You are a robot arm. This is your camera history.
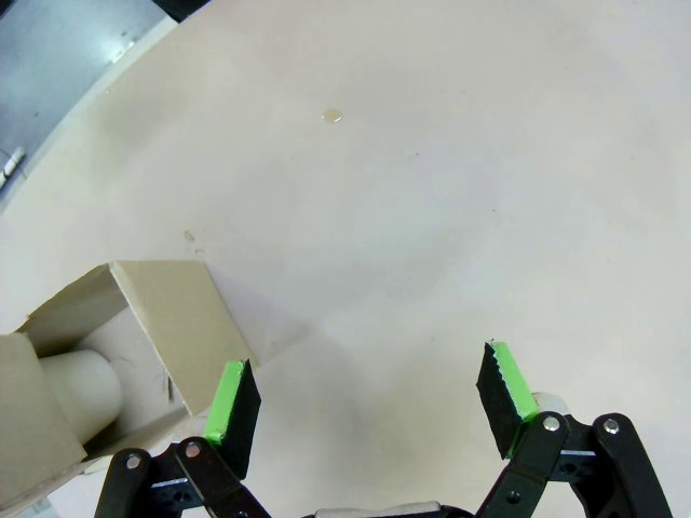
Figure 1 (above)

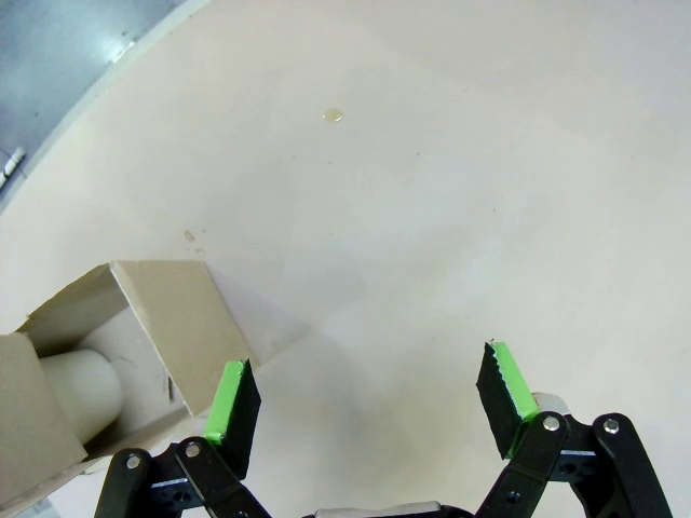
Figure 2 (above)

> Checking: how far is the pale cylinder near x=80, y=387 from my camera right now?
21.2 centimetres
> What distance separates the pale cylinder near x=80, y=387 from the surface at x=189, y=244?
12.8 centimetres
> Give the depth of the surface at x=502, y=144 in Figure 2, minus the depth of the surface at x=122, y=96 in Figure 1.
-4.4 centimetres
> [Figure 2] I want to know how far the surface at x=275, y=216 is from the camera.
25.0 centimetres
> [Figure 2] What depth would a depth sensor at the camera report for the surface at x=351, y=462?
23.5 centimetres
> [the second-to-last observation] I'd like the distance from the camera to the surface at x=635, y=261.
21.4 centimetres
